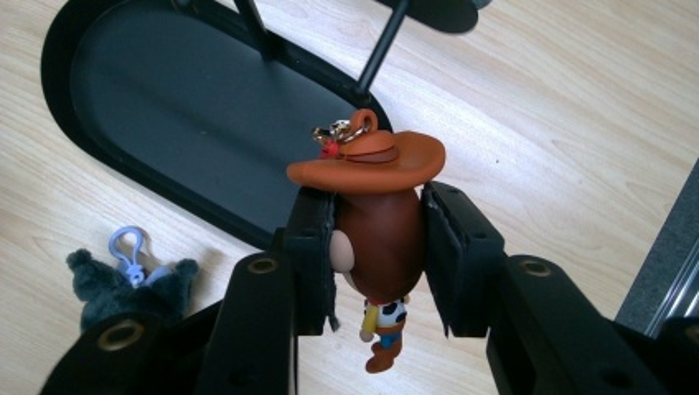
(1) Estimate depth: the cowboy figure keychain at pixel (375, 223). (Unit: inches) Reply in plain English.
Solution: The cowboy figure keychain at pixel (375, 223) is at a depth of 3.6 in.
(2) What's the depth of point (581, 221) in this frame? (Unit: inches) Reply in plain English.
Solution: The image puts point (581, 221) at a depth of 12.3 in.
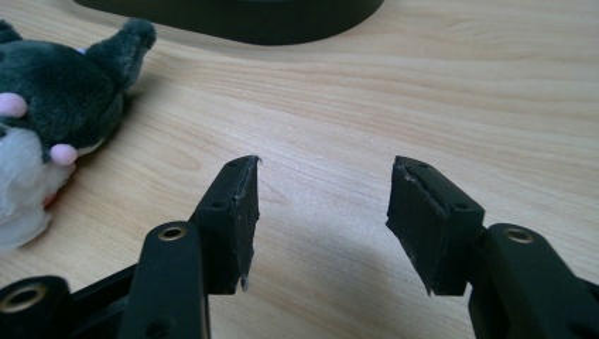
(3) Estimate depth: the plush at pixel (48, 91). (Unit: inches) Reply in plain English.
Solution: The plush at pixel (48, 91) is at a depth of 5.3 in.
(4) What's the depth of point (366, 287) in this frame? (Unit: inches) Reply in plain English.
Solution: The image puts point (366, 287) at a depth of 4.7 in.
